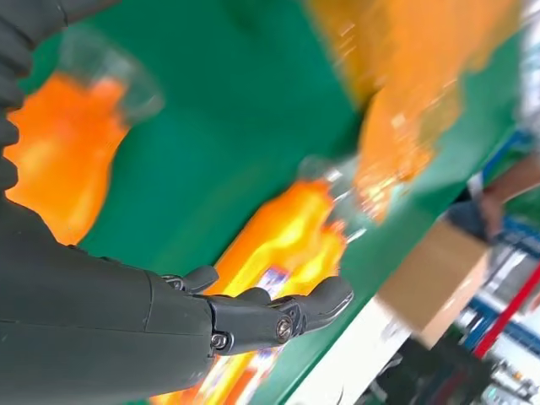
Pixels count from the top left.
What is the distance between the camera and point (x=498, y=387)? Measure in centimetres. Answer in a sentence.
Point (x=498, y=387) sits about 355.9cm away.
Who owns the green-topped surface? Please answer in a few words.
Cannot be determined from the photo.
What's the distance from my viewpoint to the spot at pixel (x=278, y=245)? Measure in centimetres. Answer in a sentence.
That's 36.9cm.
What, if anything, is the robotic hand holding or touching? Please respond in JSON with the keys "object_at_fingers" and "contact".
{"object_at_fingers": "orange and yellow item with clear plastic at one end", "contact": "unclear"}
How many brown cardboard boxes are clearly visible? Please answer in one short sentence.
One brown cardboard box is clearly visible.
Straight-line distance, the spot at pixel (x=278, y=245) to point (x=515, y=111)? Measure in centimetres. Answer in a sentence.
My estimate is 69.9cm.
